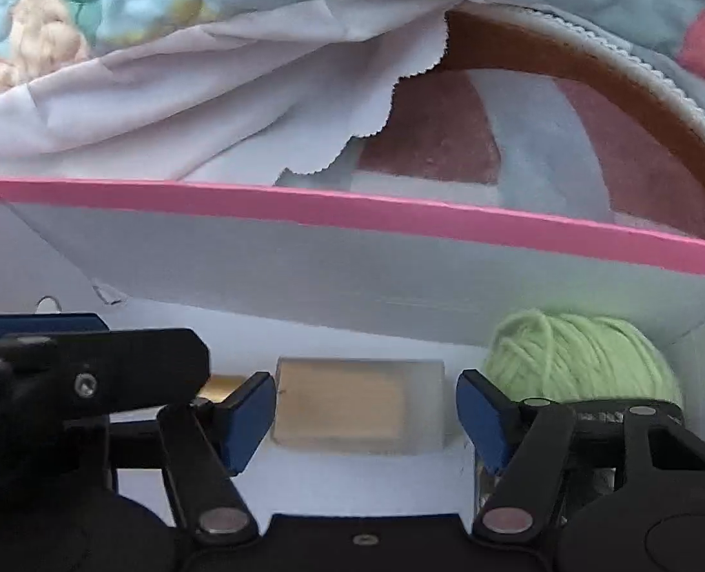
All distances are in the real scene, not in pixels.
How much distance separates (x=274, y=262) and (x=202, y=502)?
102 millimetres

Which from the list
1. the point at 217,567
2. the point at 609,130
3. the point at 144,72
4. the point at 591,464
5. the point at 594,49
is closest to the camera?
the point at 217,567

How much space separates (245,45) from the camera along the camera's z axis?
15.6 cm

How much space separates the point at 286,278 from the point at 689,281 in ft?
0.422

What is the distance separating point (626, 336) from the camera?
0.426ft

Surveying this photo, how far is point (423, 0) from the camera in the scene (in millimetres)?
125

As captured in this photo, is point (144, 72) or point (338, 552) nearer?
point (338, 552)

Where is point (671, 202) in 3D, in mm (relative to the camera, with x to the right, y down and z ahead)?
(101, -26, 128)

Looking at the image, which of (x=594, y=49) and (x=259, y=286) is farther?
(x=259, y=286)

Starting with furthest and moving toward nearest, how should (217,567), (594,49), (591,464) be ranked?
(594,49) → (591,464) → (217,567)

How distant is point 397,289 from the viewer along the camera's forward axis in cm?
15.6

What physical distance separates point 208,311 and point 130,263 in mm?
46

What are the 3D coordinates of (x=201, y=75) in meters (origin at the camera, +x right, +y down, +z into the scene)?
(-0.060, -0.082, 0.170)

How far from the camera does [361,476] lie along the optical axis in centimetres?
18.0

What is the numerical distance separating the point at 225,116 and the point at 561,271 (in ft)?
0.506

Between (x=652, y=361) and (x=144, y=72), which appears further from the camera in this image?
(x=144, y=72)

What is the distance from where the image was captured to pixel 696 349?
13.0 centimetres

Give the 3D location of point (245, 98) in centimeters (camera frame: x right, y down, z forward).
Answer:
(-4.7, -8.0, 19.4)

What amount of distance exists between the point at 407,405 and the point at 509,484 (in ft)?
0.346

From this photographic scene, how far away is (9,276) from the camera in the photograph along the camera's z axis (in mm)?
168

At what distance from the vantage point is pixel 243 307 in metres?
0.205

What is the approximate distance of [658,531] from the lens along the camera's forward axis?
0.159 ft
